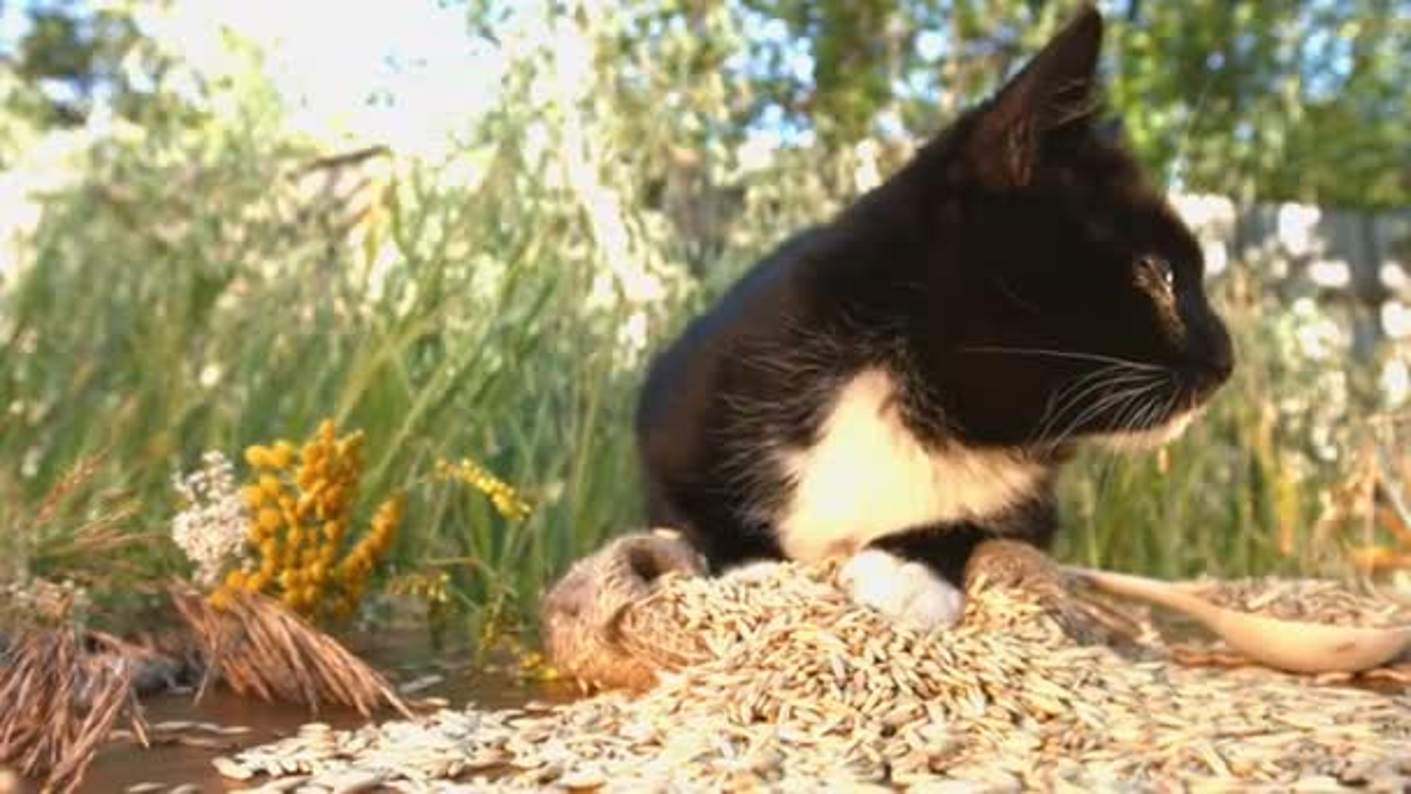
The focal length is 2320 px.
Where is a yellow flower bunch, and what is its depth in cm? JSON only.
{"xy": [309, 525], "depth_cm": 62.8}
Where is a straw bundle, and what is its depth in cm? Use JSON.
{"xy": [279, 655], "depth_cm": 56.0}
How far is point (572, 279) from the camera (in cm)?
81.2
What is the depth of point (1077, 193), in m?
0.588
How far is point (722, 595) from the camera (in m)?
0.556
